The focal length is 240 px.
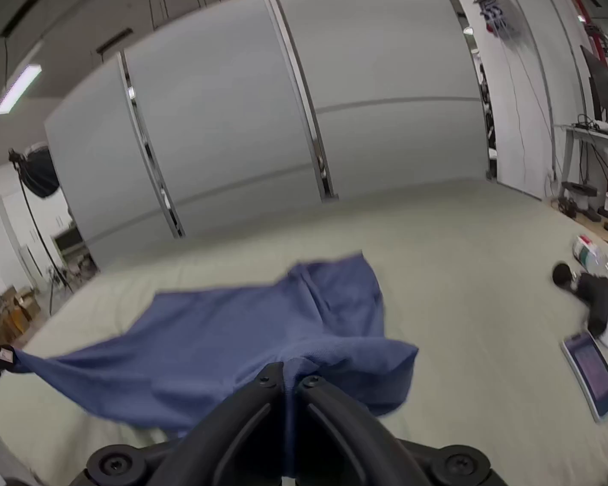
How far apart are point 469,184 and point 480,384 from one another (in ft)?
3.228

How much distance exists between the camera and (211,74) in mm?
1155

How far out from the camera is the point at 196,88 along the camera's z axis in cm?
118.1

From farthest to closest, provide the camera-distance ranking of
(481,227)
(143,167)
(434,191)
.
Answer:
1. (143,167)
2. (434,191)
3. (481,227)

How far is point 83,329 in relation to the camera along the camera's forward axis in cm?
49.7

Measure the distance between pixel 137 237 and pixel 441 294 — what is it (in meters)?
1.862

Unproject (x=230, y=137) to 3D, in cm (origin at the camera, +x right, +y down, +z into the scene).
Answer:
(-42.2, -62.8, 131.6)

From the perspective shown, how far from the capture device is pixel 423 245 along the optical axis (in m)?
0.539

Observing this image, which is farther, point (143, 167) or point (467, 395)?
point (143, 167)

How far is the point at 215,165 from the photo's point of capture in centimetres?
137.7

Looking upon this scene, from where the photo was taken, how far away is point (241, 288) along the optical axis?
490 mm

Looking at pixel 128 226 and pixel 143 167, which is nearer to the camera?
pixel 143 167

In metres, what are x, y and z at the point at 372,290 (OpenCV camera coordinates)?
(0.118, 0.079, 0.401)

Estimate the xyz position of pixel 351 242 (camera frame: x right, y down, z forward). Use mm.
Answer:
(124, -3, 634)

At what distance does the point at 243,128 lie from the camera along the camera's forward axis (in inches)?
51.13

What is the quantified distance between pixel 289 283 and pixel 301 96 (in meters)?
1.198

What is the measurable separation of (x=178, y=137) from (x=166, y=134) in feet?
0.297

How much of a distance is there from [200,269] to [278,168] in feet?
2.935

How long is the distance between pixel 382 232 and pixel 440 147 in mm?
1121

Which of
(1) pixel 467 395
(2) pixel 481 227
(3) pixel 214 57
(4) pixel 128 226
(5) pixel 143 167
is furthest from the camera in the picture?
(4) pixel 128 226

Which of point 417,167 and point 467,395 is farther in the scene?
point 417,167

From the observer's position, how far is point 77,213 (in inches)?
55.37

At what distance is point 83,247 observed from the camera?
109.12 inches
